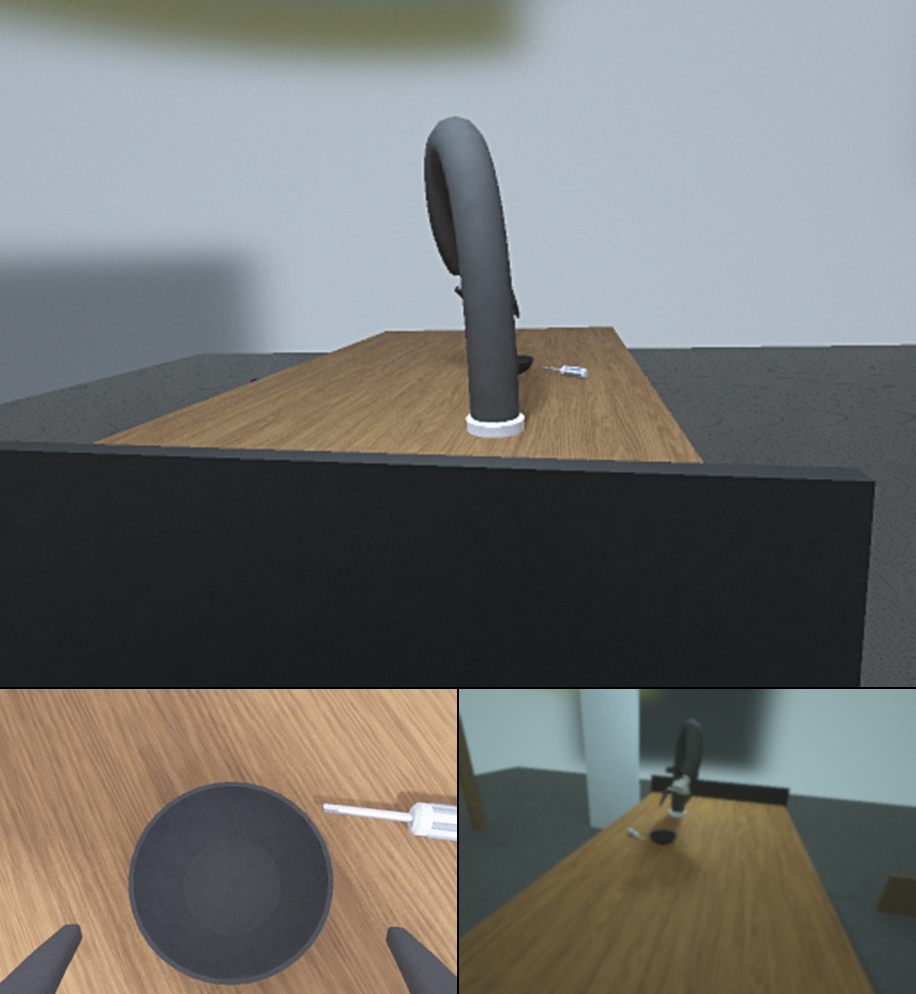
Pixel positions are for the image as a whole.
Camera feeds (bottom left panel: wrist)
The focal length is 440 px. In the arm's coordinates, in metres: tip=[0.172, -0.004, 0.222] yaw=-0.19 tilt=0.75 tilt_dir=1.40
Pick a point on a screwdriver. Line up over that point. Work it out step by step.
Screwdriver: at (443, 821)
Spot straight below the gripper: (239, 946)
Error right in the picture: about 0.128 m
Error up in the picture: about 0.075 m
Picture right, in the arm's axes = (cos(yaw), sin(yaw)) = (cos(-0.19), sin(-0.19)) = (0.982, -0.189)
Picture up, in the arm's axes = (-sin(yaw), cos(yaw)) = (0.189, 0.982)
Move = error right * picture right + error up * picture up = 0.128 * (0.982, -0.189) + 0.075 * (0.189, 0.982) = (0.140, 0.049) m
New position = tip + move = (0.172, -0.004) + (0.140, 0.049) = (0.312, 0.045) m
Length of the move = sqrt(0.140^2 + 0.049^2) = 0.148 m
Already lined up (within 0.02 m)? 0.148 >= 0.02, so no
